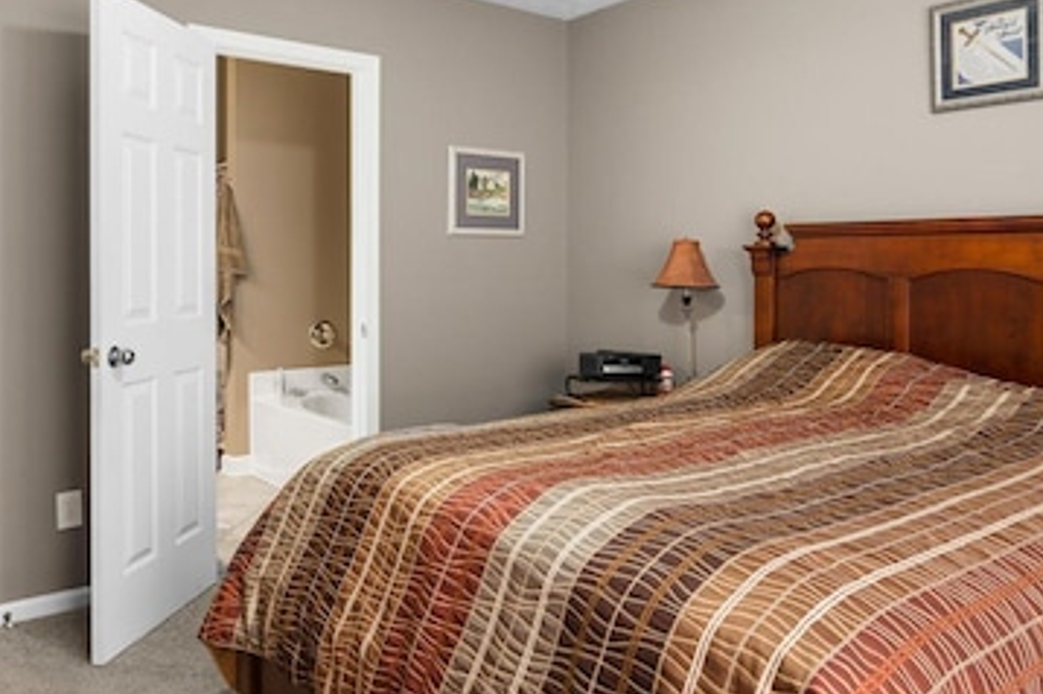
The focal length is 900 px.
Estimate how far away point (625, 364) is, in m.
3.668
